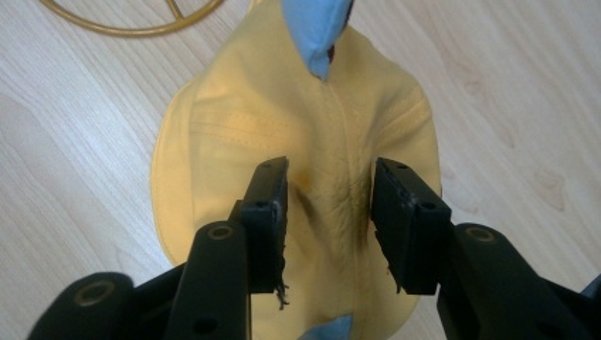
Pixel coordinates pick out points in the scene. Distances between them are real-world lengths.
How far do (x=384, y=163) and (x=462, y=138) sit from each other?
0.184 meters

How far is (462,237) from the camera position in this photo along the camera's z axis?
2.66 inches

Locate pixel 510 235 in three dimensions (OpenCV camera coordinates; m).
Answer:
(0.170, 0.053, 0.246)

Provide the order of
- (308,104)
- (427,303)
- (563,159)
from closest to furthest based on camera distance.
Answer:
(308,104)
(427,303)
(563,159)

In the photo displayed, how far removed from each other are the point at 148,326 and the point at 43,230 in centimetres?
19.4

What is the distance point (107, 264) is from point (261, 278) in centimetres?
17.6

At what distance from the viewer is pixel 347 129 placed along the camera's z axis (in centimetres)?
8.2

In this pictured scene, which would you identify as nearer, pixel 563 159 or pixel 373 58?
pixel 373 58

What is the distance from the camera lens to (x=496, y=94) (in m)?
0.247

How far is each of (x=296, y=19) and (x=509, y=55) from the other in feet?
0.833

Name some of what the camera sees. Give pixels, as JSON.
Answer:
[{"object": "yellow fabric", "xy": [234, 121]}]

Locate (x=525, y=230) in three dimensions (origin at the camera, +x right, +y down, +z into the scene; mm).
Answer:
(182, 49, 247)

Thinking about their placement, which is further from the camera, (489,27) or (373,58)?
(489,27)

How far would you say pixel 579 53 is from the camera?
25.9 centimetres

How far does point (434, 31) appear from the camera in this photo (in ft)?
0.792

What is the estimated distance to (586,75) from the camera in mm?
259

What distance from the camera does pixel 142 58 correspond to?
210 mm

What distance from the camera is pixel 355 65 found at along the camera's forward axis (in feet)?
0.293
